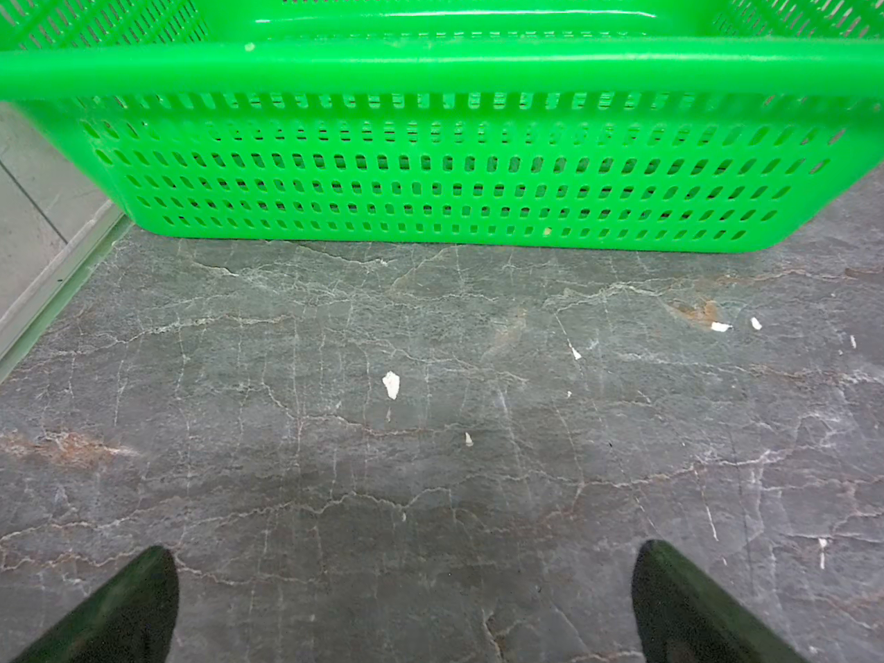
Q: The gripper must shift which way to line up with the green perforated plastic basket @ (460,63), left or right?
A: Right, as far as I can tell.
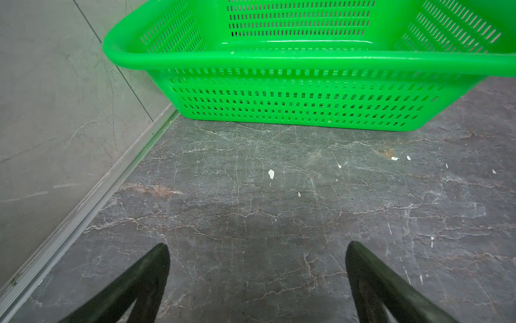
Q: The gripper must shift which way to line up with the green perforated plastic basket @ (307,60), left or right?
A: Right, as far as I can tell.
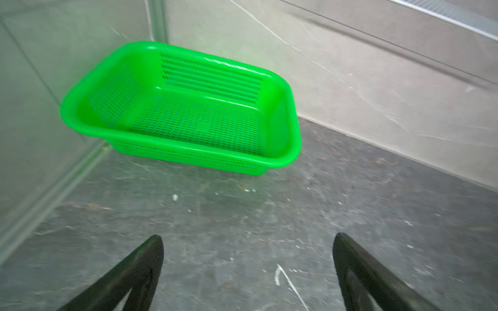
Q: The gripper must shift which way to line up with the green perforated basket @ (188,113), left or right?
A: Left, as far as I can tell.
